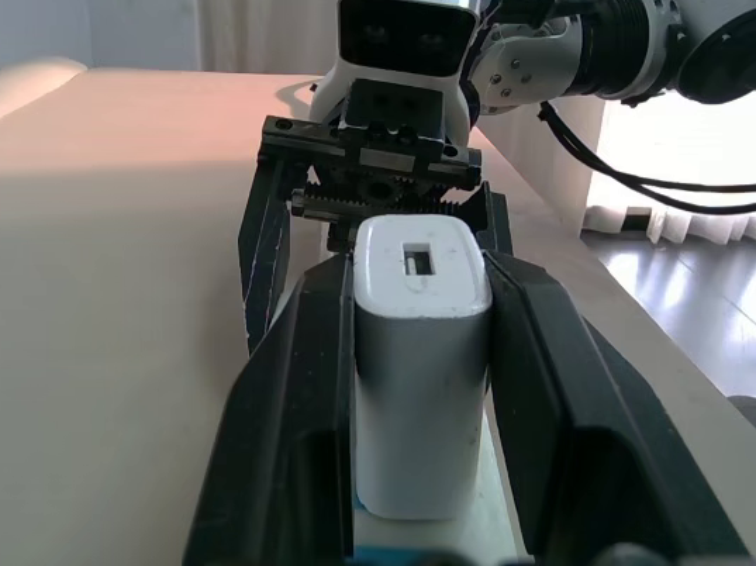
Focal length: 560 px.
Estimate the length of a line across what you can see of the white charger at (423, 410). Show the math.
True span ≈ 5.9 cm
Edge pixels: (423, 216), (423, 520)
Span in pixels = 520 - 216 = 304 px
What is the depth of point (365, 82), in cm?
19.1
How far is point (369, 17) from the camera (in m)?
0.162
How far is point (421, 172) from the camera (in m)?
0.197
